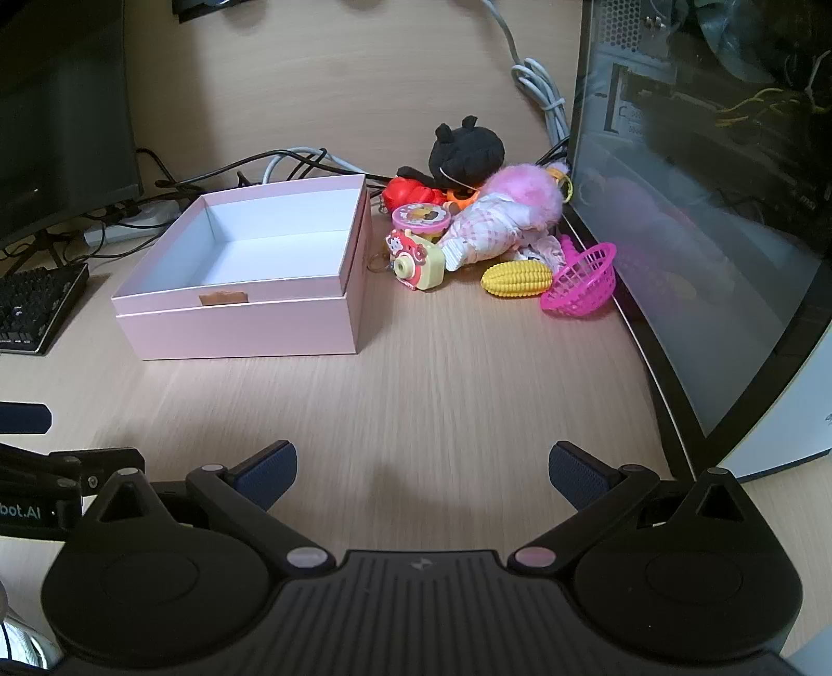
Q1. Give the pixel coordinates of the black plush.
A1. (x=465, y=151)

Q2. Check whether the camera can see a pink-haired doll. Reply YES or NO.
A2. YES.

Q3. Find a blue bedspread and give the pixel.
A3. Not found.

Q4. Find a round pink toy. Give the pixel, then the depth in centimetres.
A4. (x=420, y=219), 34.9 cm

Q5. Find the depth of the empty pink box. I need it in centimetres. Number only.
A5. 25.6

